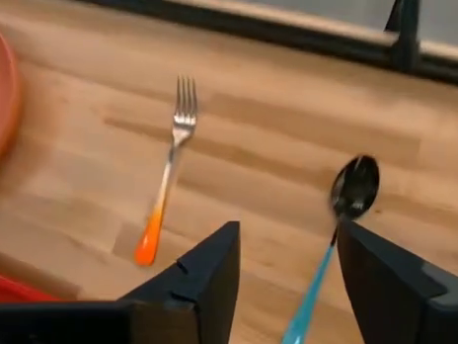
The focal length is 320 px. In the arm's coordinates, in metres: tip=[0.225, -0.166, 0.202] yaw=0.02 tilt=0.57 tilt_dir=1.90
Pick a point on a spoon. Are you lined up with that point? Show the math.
Spoon: pixel (356, 184)
Going straight down, the gripper lands at: (313, 236)
Error right in the picture ≈ 0.044 m
Error up in the picture ≈ 0.050 m
Picture right, in the arm's axes = (cos(yaw), sin(yaw)) = (cos(0.02), sin(0.02)) = (1.000, 0.020)
Picture up, in the arm's axes = (-sin(yaw), cos(yaw)) = (-0.020, 1.000)
Move = error right × picture right + error up × picture up = 0.044 × (1.000, 0.020) + 0.050 × (-0.020, 1.000) = (0.043, 0.051) m
New position = tip + move = (0.225, -0.166) + (0.043, 0.051) = (0.268, -0.115) m
Length of the move = √(0.043² + 0.051²) = 0.067 m
Lined up (within 0.02 m)? 0.067 ≥ 0.02, so no
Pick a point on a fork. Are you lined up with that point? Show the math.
Fork: pixel (185, 117)
Going straight down, the gripper lands at: (313, 236)
Error right in the picture ≈ -0.139 m
Error up in the picture ≈ 0.132 m
Picture right, in the arm's axes = (cos(yaw), sin(yaw)) = (cos(0.02), sin(0.02)) = (1.000, 0.020)
Picture up, in the arm's axes = (-sin(yaw), cos(yaw)) = (-0.020, 1.000)
Move = error right × picture right + error up × picture up = -0.139 × (1.000, 0.020) + 0.132 × (-0.020, 1.000) = (-0.142, 0.129) m
New position = tip + move = (0.225, -0.166) + (-0.142, 0.129) = (0.083, -0.037) m
Length of the move = √((-0.142)² + 0.129²) = 0.192 m
Lined up (within 0.02 m)? 0.192 ≥ 0.02, so no
